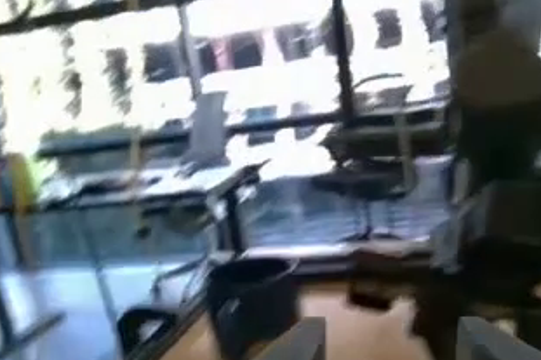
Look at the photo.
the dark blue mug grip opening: 93 millimetres
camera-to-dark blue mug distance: 579 millimetres
